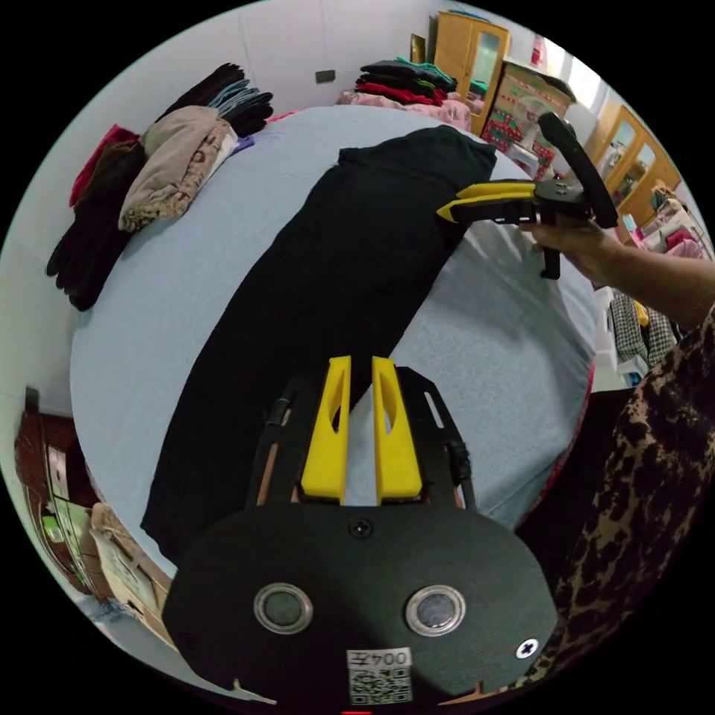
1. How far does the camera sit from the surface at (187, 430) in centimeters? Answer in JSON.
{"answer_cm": 18.7}
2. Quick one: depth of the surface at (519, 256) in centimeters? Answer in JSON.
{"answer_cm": 23.3}
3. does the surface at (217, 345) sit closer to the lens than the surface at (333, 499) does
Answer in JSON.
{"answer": false}
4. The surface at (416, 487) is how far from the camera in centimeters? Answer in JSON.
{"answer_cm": 6.0}
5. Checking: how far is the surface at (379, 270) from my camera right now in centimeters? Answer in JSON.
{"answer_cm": 22.0}
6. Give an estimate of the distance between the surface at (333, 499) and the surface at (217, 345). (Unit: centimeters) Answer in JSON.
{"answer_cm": 22.2}
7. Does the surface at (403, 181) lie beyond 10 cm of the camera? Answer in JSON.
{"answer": true}
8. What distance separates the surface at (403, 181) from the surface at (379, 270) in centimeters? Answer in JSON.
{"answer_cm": 19.1}
